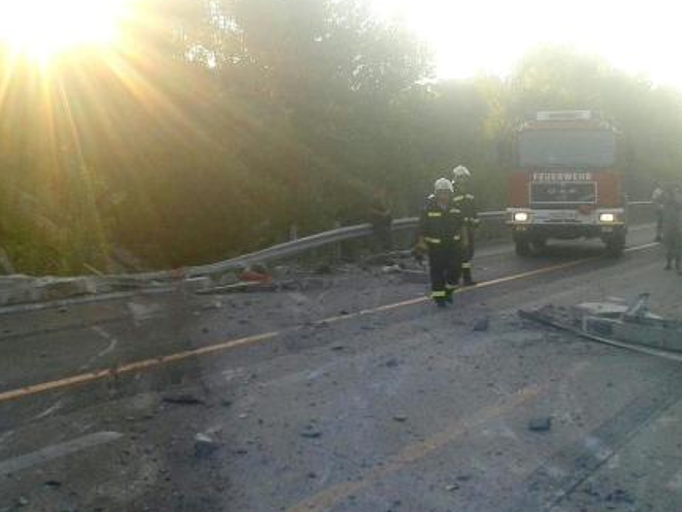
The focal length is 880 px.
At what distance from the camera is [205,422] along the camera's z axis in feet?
20.4

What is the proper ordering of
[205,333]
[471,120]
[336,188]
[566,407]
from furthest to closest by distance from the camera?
1. [471,120]
2. [336,188]
3. [205,333]
4. [566,407]

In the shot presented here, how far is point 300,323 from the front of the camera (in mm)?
10548

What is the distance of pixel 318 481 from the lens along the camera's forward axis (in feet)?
16.6

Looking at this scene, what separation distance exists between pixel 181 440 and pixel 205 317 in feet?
17.5

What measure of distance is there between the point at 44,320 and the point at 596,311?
6633mm

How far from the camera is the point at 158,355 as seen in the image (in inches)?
337

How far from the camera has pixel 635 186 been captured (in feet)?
158

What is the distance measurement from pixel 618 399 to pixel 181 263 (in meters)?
16.8

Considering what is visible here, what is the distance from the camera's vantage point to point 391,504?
4722mm

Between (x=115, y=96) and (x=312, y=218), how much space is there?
20.8 feet

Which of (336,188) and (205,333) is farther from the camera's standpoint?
(336,188)

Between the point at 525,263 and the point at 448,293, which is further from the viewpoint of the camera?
the point at 525,263

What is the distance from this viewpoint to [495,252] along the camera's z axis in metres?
21.9

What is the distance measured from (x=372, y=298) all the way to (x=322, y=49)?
1518cm

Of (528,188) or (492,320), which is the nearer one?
(492,320)

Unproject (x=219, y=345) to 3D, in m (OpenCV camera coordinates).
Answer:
(-1.25, 0.93, 9.05)

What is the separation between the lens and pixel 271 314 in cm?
1135

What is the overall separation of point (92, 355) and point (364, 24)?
21646mm

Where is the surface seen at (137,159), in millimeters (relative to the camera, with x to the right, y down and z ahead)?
(-5070, -2398, 21777)

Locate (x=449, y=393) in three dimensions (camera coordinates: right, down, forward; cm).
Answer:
(88, 111, 717)

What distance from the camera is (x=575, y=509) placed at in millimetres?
4720

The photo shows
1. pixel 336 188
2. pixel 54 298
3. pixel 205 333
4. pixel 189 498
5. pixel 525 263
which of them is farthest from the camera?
pixel 336 188
